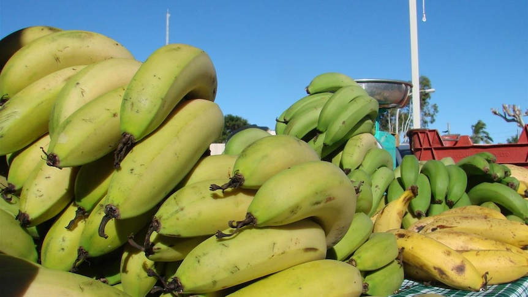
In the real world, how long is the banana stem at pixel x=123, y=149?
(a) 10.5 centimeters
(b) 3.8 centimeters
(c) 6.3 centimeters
b
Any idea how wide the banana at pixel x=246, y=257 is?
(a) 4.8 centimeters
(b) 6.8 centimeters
a
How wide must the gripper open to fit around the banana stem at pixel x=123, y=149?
1.2 centimeters
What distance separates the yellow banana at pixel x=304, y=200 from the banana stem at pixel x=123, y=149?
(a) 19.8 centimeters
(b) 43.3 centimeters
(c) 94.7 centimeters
a
